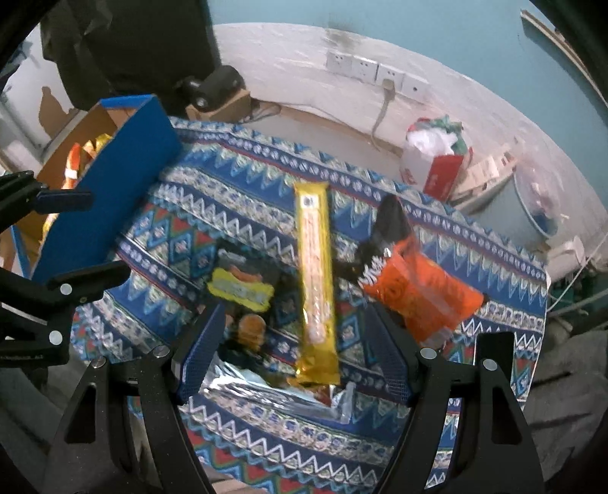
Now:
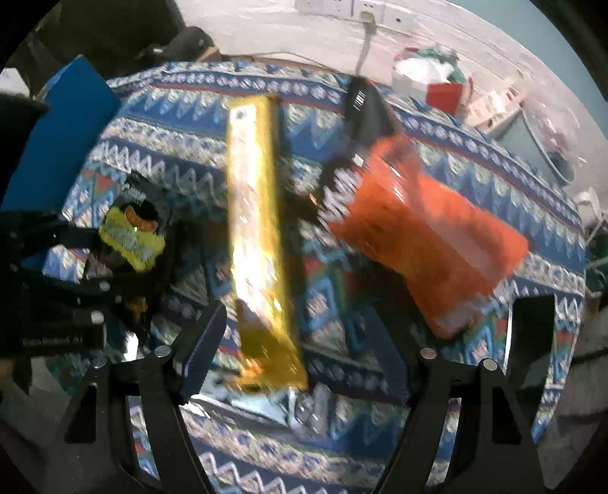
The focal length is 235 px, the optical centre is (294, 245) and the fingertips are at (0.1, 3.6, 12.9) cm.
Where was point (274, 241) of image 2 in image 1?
[330, 293]
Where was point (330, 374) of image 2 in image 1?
[353, 378]
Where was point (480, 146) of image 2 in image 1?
[463, 229]
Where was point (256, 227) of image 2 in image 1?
[321, 283]
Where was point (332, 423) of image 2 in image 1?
[353, 411]
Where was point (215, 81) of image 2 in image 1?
[279, 158]
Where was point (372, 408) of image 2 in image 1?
[379, 402]
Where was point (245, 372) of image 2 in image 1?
[300, 375]
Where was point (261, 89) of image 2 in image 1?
[315, 175]
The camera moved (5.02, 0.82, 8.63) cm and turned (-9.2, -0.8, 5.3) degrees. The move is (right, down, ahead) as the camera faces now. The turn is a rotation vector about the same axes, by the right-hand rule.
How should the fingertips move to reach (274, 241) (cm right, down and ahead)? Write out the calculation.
In image 1: (330, 293)
Lens distortion: small
With the camera's turn undone = (330, 293) rotated by (9.2, 0.8, -5.3) degrees = (335, 251)
Shift in x = 335 - 274 = 61 px
Pixels from centre = 335 - 294 = 41 px
Depth = (focal length * move right - pixels from centre * move ahead) / shift = (235 * 5.02 - 41 * 8.63) / 61 = (1179.7 - 353.83) / 61 = 825.87 / 61 = 13.5 cm
Right of the camera = (x - centre x) * depth / focal length = (274 - 294) * 13.5 / 235 = -1.1 cm
Down from the camera = (y - centre y) * depth / focal length = (241 - 245) * 13.5 / 235 = -0.2 cm
Offset = (right, down, depth) - fingertips = (-1.1, -0.2, 13.5) - (0.1, 3.6, 12.9) = (-1.2, -3.8, 0.6) cm
Would the fingertips close on that exact spot? no
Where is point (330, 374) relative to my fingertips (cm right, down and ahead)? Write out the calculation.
In image 1: (353, 378)
Lens distortion: too large to triangulate
Estimated depth ~ 14.0 cm
Right of the camera ~ 2.4 cm
Down from the camera ~ 8.7 cm
Offset = (right, down, depth) - fingertips = (2.4, 8.7, 14.0) - (0.1, 3.6, 12.9) = (2.3, 5.1, 1.1) cm
Would the fingertips close on that exact spot? no
